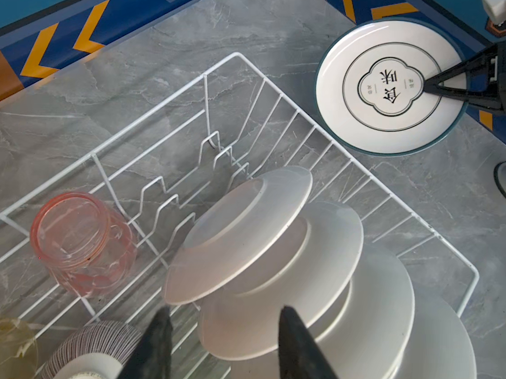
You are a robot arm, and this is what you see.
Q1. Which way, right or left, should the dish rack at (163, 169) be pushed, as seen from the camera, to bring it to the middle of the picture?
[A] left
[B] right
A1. [B]

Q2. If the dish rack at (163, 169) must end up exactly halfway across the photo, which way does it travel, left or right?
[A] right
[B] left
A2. [A]

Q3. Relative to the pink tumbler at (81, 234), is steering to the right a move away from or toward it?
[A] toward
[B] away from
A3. [B]

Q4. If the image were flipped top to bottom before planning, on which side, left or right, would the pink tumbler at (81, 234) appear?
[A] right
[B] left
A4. [B]

